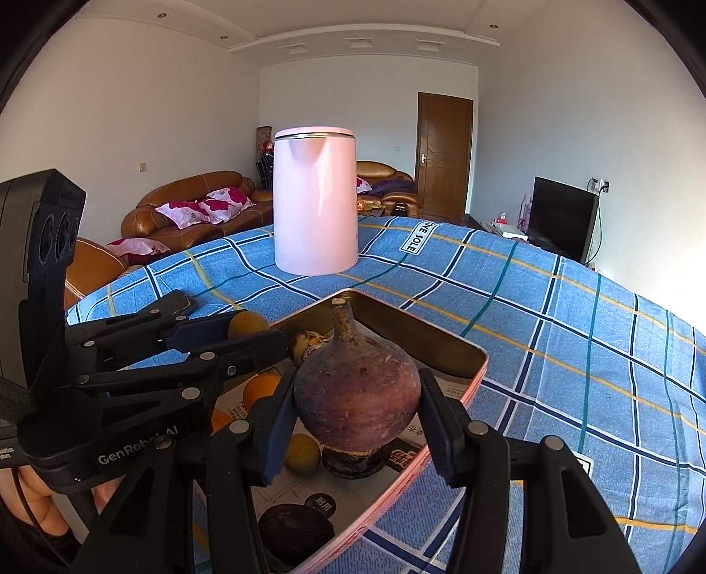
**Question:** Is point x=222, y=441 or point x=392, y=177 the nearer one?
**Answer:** point x=222, y=441

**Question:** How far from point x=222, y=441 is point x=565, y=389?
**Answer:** 27.7 cm

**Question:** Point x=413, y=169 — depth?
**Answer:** 377.5 cm

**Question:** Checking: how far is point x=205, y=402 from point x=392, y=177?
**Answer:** 386.5 cm

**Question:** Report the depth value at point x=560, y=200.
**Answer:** 127.8 cm

